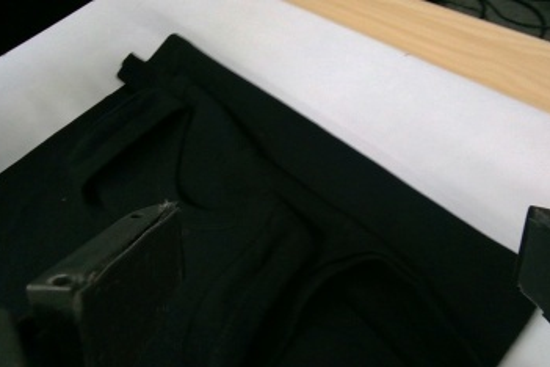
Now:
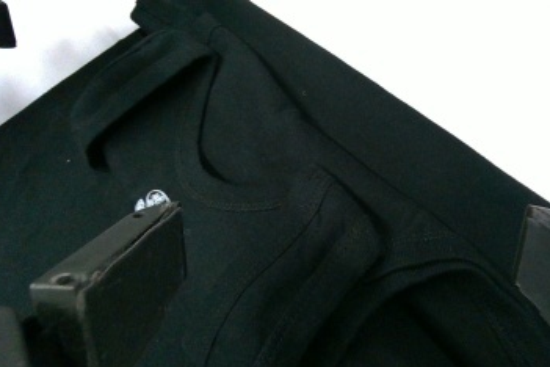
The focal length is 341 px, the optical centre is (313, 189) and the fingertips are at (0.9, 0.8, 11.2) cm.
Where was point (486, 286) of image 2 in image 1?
[391, 270]
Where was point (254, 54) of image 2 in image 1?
[221, 105]
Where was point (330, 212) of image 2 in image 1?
[276, 223]
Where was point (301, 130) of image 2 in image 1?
[258, 164]
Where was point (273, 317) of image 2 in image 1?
[233, 302]
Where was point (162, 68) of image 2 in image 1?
[145, 119]
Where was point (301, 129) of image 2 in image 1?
[258, 163]
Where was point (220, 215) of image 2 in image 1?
[194, 233]
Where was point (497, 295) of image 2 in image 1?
[401, 277]
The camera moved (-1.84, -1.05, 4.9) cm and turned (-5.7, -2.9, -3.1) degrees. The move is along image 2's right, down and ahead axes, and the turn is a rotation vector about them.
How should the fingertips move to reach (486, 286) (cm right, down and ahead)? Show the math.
Match in image 1: (391, 270)
Lens distortion: small
Corrected for the turn = (391, 270) rotated by (5.7, 2.9, 3.1) degrees = (404, 240)
Parallax in x = 404 - 486 = -82 px
Pixels from centre = 404 - 313 = 91 px
Depth = (focal length · move right - pixels from centre · move ahead) / parallax = (341 · (-1.84) - 91 · 4.9) / (-82) = (-627.44 - 445.9) / (-82) = -1073.34 / (-82) = 13.1 cm
Right of the camera = (x - centre x) · depth / focal length = (486 - 313) · 13.1 / 341 = 6.6 cm
Down from the camera = (y - centre y) · depth / focal length = (286 - 189) · 13.1 / 341 = 3.7 cm
From the fingertips = (right, down, depth) - fingertips = (6.6, 3.7, 13.1) - (0.9, 0.8, 11.2) = (5.7, 2.9, 1.9) cm
If I closed now, would that point be between the fingertips? no
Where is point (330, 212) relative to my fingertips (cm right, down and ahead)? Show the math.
Match in image 1: (276, 223)
Lens distortion: small
Corrected for the turn = (276, 223) rotated by (5.7, 2.9, 3.1) degrees = (293, 187)
Parallax in x = 293 - 330 = -37 px
Pixels from centre = 293 - 313 = -20 px
Depth = (focal length · move right - pixels from centre · move ahead) / parallax = (341 · (-1.84) - (-20) · 4.9) / (-37) = (-627.44 - (-98)) / (-37) = -529.44 / (-37) = 14.3 cm
Right of the camera = (x - centre x) · depth / focal length = (330 - 313) · 14.3 / 341 = 0.7 cm
Down from the camera = (y - centre y) · depth / focal length = (212 - 189) · 14.3 / 341 = 1.0 cm
From the fingertips = (right, down, depth) - fingertips = (0.7, 1.0, 14.3) - (0.9, 0.8, 11.2) = (-0.2, 0.2, 3.1) cm
If I closed now, would that point be between the fingertips? no
